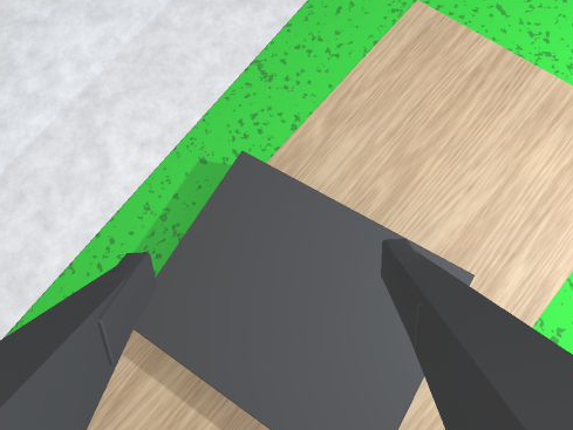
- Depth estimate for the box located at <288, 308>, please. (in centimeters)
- 31.4 cm, roughly.
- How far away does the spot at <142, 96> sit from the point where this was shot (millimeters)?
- 1241 mm or so.
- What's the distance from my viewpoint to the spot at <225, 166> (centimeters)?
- Depth: 40.5 cm.
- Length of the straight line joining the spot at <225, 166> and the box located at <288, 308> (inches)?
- They're about 6.8 in apart.
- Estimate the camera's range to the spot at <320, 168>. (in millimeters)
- Depth: 391 mm.
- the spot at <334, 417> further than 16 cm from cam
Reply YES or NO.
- YES
